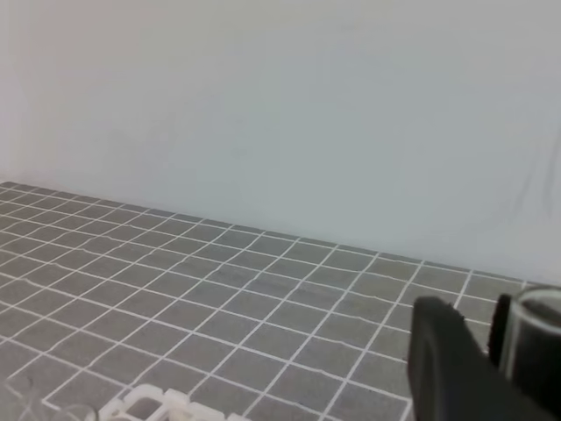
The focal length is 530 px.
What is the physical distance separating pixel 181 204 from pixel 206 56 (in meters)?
0.206

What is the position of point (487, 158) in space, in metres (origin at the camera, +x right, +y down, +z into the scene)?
(0.200, -0.062, 0.496)

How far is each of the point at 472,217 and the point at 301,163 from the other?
189 mm

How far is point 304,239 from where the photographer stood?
2.072ft

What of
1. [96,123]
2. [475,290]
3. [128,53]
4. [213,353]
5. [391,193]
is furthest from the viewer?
[96,123]

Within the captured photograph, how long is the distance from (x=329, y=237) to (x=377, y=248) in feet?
0.192

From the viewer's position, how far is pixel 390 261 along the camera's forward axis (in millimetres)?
567

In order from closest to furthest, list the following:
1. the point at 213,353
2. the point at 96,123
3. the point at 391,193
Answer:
the point at 213,353 < the point at 391,193 < the point at 96,123

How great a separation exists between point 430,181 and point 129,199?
437 millimetres

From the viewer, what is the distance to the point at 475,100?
0.481 m

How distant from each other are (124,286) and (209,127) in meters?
0.220

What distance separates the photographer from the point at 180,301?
0.513 meters

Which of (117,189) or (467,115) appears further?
(117,189)

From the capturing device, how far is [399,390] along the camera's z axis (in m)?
0.383

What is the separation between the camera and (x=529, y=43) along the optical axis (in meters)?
0.442

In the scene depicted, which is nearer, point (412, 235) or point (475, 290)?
point (475, 290)

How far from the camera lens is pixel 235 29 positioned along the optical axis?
1.894ft

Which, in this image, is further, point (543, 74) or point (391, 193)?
point (391, 193)

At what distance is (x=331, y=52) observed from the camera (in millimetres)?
531

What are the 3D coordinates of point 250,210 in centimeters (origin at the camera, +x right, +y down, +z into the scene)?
(-2.6, -1.8, 66.6)

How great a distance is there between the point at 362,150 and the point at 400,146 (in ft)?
0.133

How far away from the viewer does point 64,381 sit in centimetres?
41.3

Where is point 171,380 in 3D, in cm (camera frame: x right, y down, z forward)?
(-7.6, 11.8, 40.7)
